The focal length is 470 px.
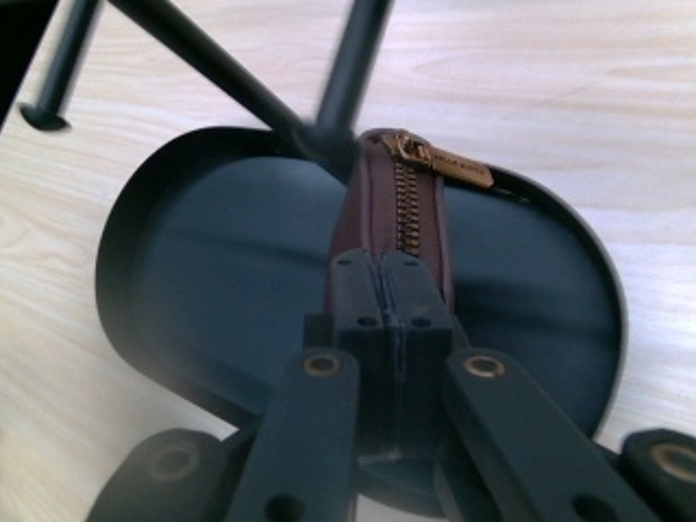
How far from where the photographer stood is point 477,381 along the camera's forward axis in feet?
0.230

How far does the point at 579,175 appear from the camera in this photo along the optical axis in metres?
0.224

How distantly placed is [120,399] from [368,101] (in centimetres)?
24.5

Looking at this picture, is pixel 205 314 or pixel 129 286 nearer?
pixel 205 314

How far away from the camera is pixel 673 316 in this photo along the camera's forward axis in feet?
0.646

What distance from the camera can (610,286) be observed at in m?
0.204

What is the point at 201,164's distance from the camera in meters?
0.319

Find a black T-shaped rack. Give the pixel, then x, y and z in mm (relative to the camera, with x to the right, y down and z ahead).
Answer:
[201, 53], at (-51, -72, 161)

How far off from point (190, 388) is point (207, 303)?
5.2 centimetres

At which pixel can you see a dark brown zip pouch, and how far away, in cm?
(399, 196), 15.5 cm

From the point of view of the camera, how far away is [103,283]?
298mm

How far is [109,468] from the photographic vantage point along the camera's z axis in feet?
0.952

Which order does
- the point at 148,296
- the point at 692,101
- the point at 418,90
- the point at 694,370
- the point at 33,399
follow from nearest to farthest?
the point at 694,370, the point at 692,101, the point at 418,90, the point at 148,296, the point at 33,399

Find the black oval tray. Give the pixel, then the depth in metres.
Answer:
(222, 262), 0.293 metres

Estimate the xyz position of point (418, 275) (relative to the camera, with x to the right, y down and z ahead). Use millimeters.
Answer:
(15, 3, 104)

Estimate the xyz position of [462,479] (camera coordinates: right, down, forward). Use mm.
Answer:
(17, 33, 72)

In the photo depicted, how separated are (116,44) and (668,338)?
1.474 ft

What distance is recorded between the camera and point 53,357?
335 mm

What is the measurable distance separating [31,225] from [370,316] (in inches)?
15.97

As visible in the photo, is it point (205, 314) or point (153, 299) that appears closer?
point (205, 314)
